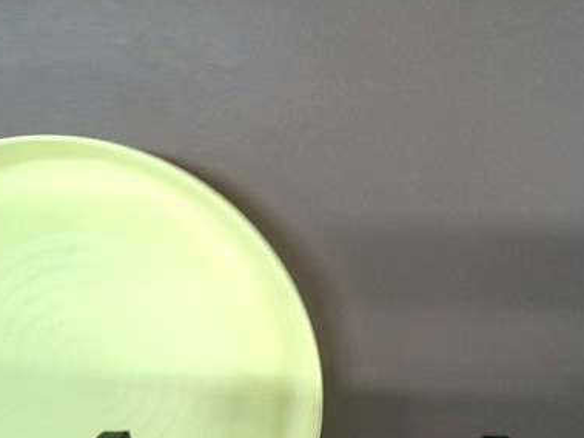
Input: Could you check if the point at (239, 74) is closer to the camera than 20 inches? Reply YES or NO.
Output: YES
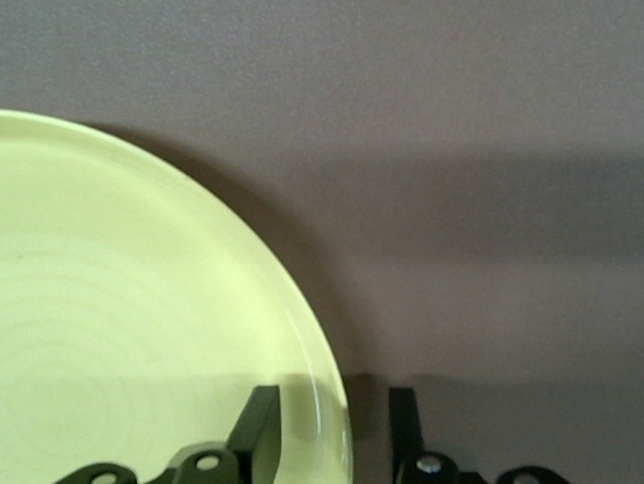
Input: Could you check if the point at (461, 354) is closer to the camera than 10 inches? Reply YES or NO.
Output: YES
